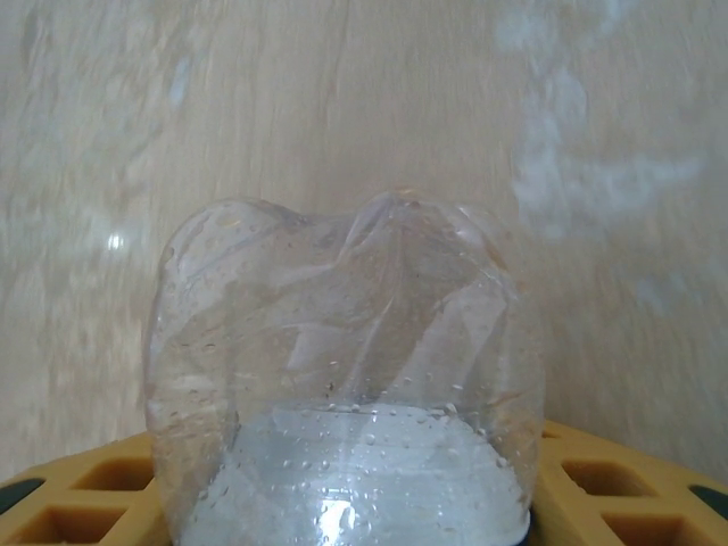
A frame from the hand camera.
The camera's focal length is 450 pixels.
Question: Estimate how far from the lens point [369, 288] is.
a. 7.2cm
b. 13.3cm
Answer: a.

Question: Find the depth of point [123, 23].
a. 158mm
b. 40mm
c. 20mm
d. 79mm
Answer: a.

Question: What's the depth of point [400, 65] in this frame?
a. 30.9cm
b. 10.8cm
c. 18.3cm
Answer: b.

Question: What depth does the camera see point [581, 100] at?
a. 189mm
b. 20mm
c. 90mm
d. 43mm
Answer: c.

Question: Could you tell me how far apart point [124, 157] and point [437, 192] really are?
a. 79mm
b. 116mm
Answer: b.

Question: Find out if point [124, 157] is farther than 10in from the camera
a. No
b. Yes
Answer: a.

